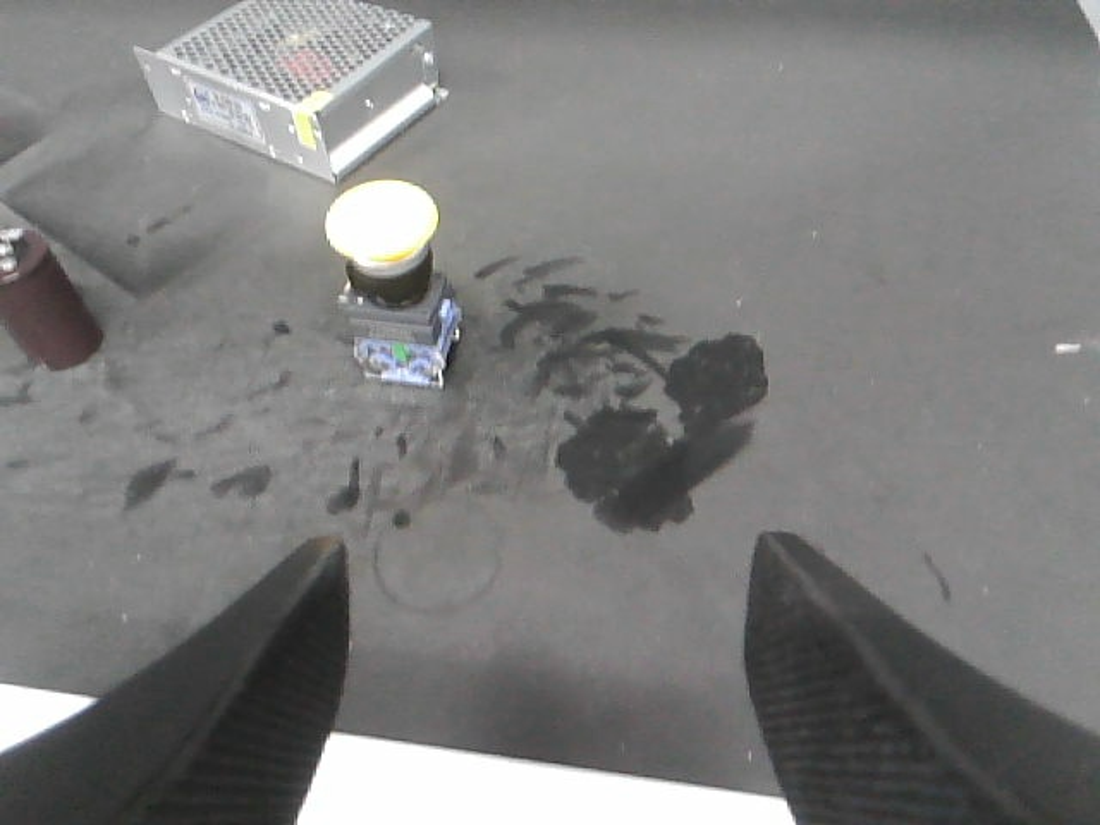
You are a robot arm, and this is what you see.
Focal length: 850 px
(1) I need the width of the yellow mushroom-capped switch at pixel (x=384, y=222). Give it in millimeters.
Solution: The yellow mushroom-capped switch at pixel (x=384, y=222): about 39 millimeters.
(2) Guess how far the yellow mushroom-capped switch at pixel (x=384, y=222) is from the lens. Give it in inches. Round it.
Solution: Around 12 inches.
